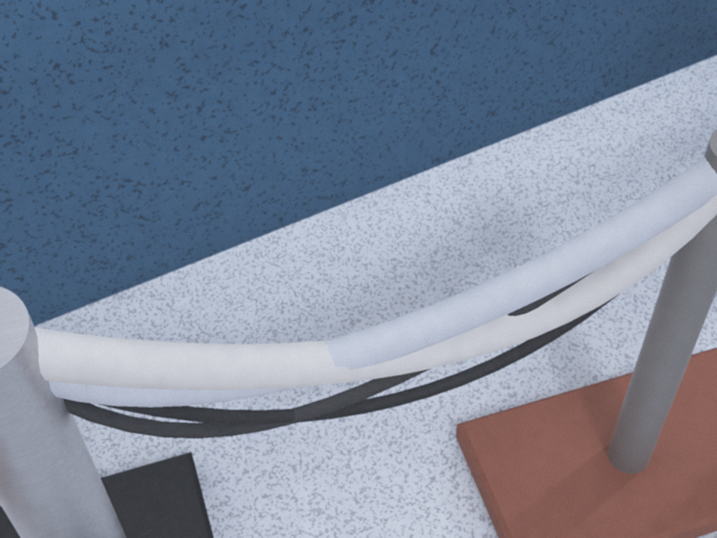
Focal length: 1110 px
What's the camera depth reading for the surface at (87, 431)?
around 19.2 inches
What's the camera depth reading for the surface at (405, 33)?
around 29.0 inches
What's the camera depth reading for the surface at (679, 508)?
around 17.5 inches
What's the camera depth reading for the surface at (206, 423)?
around 13.5 inches
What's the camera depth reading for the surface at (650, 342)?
around 15.3 inches
